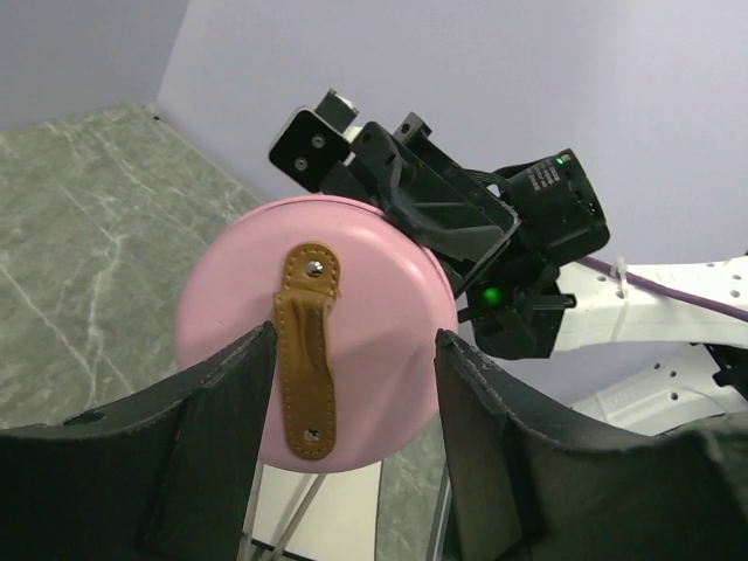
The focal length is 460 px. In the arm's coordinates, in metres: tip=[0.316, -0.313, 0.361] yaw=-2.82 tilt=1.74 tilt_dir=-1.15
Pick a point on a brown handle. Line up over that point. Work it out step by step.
Brown handle: pixel (305, 300)
Where the gripper would land: (336, 358)
Error right in the picture ≈ -0.019 m
Error up in the picture ≈ 0.004 m
Picture right, in the arm's axes = (cos(yaw), sin(yaw)) = (cos(-2.82), sin(-2.82)) = (-0.949, -0.316)
Picture up, in the arm's axes = (-sin(yaw), cos(yaw)) = (0.316, -0.949)
Move = error right * picture right + error up * picture up = -0.019 * (-0.949, -0.316) + 0.004 * (0.316, -0.949) = (0.019, 0.002) m
Target = tip + move = (0.316, -0.313) + (0.019, 0.002) = (0.335, -0.311) m
Length of the move = sqrt(0.019^2 + 0.002^2) = 0.019 m
Lined up before moving (within 0.02 m)? 0.019 < 0.02, so yes
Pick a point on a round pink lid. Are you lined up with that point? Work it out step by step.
Round pink lid: pixel (393, 304)
Where the gripper would land: (336, 358)
Error right in the picture ≈ 0.009 m
Error up in the picture ≈ 0.012 m
Picture right, in the arm's axes = (cos(yaw), sin(yaw)) = (cos(-2.82), sin(-2.82)) = (-0.949, -0.316)
Picture up, in the arm's axes = (-sin(yaw), cos(yaw)) = (0.316, -0.949)
Move = error right * picture right + error up * picture up = 0.009 * (-0.949, -0.316) + 0.012 * (0.316, -0.949) = (-0.005, -0.014) m
Target = tip + move = (0.316, -0.313) + (-0.005, -0.014) = (0.311, -0.327) m
Length of the move = sqrt((-0.005)^2 + (-0.014)^2) = 0.015 m
Lined up (within 0.02 m)? 0.015 < 0.02, so yes
